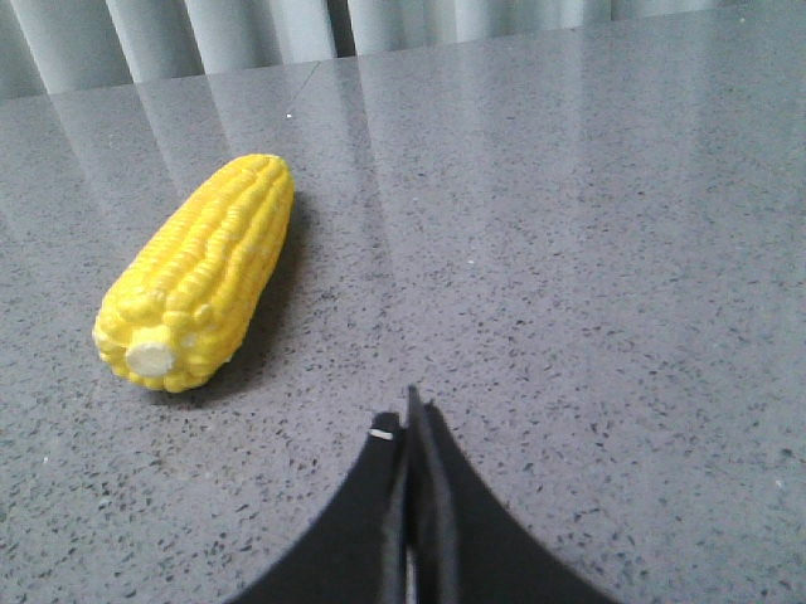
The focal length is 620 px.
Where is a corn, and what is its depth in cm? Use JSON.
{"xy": [171, 321], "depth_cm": 20.6}
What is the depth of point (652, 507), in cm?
16.6
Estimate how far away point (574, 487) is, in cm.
17.4
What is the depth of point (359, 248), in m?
0.310
